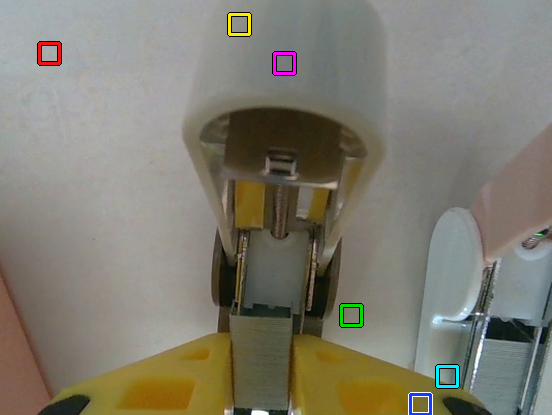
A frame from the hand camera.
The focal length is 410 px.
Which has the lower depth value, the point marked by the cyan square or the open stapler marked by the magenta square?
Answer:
The open stapler marked by the magenta square
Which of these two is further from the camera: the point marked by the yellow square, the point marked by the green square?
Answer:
The point marked by the green square
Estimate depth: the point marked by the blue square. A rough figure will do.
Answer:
6 centimetres
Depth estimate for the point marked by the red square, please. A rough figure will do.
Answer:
11 centimetres
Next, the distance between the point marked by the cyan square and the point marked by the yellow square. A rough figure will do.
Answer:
10 centimetres
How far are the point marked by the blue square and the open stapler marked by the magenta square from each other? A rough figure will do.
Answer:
5 centimetres
